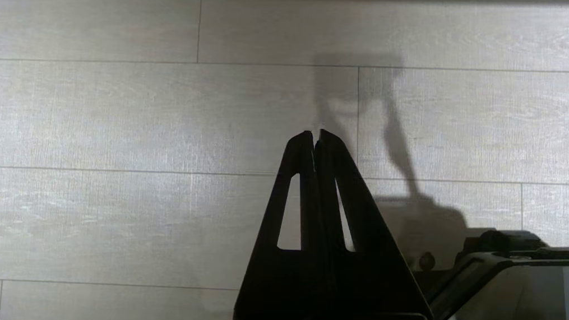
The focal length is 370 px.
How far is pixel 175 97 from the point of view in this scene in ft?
2.118

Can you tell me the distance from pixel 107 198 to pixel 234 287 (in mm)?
270

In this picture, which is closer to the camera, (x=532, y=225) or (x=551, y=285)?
(x=551, y=285)

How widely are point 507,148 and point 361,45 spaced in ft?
1.005

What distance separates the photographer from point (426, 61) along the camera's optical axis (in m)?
0.637

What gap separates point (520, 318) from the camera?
37.6cm

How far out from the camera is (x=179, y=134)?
2.104 feet

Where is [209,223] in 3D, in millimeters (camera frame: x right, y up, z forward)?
(-128, -108, 629)

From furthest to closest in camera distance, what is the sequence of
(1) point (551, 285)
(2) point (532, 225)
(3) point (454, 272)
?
(2) point (532, 225), (3) point (454, 272), (1) point (551, 285)

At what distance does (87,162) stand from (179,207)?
185 millimetres

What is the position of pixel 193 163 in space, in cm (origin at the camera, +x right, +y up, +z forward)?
(-15.8, -0.5, 63.7)

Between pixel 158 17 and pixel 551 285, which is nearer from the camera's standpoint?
pixel 551 285

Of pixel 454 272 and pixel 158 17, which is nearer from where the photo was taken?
pixel 454 272

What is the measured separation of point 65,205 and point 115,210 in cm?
9.1

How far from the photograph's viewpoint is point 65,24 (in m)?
0.658

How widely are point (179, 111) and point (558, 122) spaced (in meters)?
0.657

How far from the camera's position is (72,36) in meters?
0.656

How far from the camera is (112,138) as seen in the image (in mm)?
644

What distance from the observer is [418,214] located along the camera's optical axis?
624 millimetres

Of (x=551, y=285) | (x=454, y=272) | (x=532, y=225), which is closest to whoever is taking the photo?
(x=551, y=285)

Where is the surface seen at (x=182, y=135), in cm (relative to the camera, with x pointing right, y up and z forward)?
(-17.9, 4.3, 64.1)

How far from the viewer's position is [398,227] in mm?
621

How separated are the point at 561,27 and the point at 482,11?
5.44 inches
